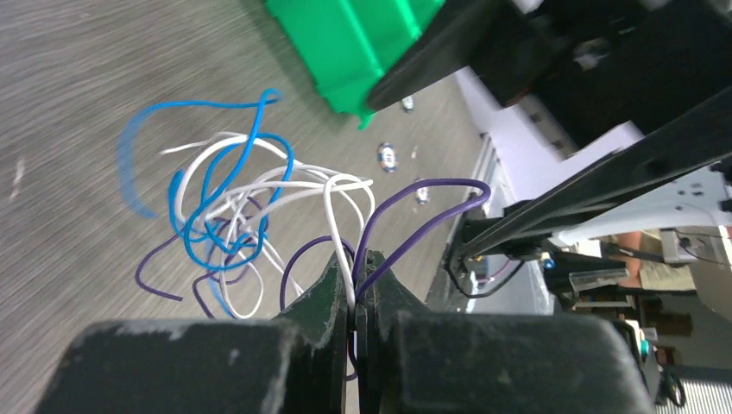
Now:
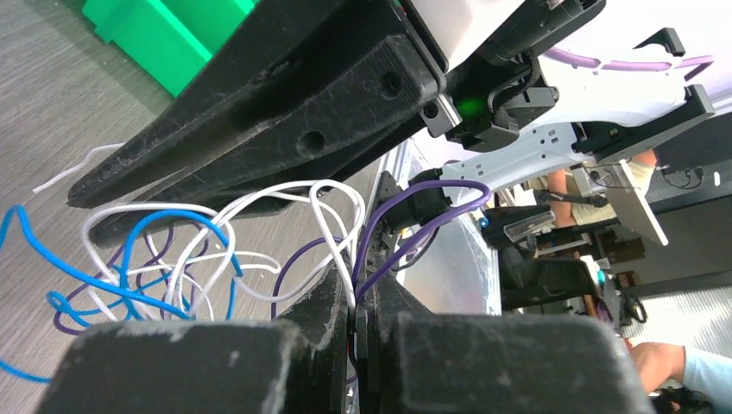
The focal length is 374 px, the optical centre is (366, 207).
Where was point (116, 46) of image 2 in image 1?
[279, 21]
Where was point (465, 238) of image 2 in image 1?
[529, 277]
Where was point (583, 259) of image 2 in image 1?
[630, 323]
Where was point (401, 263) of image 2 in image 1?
[473, 291]
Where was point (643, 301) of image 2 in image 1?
[684, 384]
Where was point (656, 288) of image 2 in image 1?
[698, 373]
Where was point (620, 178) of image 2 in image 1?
[715, 251]
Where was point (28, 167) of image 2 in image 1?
[194, 125]
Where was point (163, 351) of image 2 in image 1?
on the gripper
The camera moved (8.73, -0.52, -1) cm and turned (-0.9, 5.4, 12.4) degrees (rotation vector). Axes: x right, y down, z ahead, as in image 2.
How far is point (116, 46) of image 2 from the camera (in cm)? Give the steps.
In image 1: (279, 21)
Lens distortion: small
With the camera's turn undone = (279, 21) rotated by (0.9, -5.4, -12.4) degrees = (200, 35)
Shift in x = 200 − 116 = 84 px
Pixels from centre = 200 − 366 = -166 px
Depth = (focal length × move right − pixels from centre × move ahead) ÷ shift = (374 × 8.73 − (-166) × (-1)) ÷ 84 = (3265.02 − 166) ÷ 84 = 3099.02 ÷ 84 = 36.9 cm
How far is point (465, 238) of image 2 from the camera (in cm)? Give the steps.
In image 1: (529, 277)
Lens distortion: small
With the camera's turn undone = (529, 277) rotated by (0.9, -5.4, -12.4) degrees = (499, 237)
Shift in x = 499 − 465 = 34 px
Pixels from centre = 499 − 366 = 133 px
Depth = (focal length × move right − pixels from centre × move ahead) ÷ shift = (374 × 8.73 − 133 × (-1)) ÷ 34 = (3265.02 − (-133)) ÷ 34 = 3398.02 ÷ 34 = 99.9 cm
